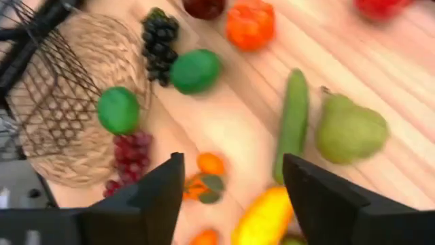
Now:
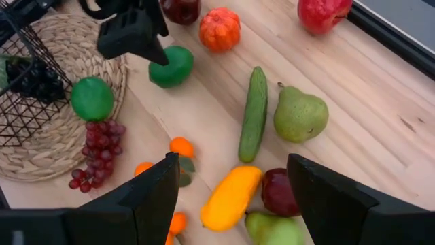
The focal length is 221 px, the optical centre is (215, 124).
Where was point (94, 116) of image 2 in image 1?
[121, 130]
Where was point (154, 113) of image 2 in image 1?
[181, 122]
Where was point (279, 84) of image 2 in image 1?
[323, 88]
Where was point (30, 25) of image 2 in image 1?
[57, 28]
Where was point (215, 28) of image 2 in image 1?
[244, 26]
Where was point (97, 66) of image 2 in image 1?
[121, 70]
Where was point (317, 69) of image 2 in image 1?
[374, 68]
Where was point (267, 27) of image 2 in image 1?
[309, 15]
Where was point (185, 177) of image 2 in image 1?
[213, 194]
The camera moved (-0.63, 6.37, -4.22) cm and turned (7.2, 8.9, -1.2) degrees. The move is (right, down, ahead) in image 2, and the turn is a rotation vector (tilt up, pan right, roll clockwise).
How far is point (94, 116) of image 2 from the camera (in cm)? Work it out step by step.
Same point in image 1: (121, 130)
Lens distortion: small
With the camera's turn undone = (121, 130) rotated by (-7.2, -8.9, 1.2) degrees = (75, 157)
Parallax in y = 157 − 116 = 41 px
Pixels from centre = 157 − 124 = 33 px
Depth = (focal length × move down − pixels from centre × move ahead) / parallax = (221 × 6.37 − 33 × (-4.22)) / 41 = (1407.77 − (-139.26)) / 41 = 1547.03 / 41 = 37.7 cm
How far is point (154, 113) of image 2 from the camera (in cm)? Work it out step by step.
Same point in image 1: (181, 122)
Lens distortion: small
With the camera's turn undone = (181, 122) rotated by (-7.2, -8.9, 1.2) degrees = (144, 149)
Parallax in y = 149 − 113 = 36 px
Pixels from centre = 149 − 124 = 25 px
Depth = (focal length × move down − pixels from centre × move ahead) / parallax = (221 × 6.37 − 25 × (-4.22)) / 36 = (1407.77 − (-105.5)) / 36 = 1513.27 / 36 = 42.0 cm
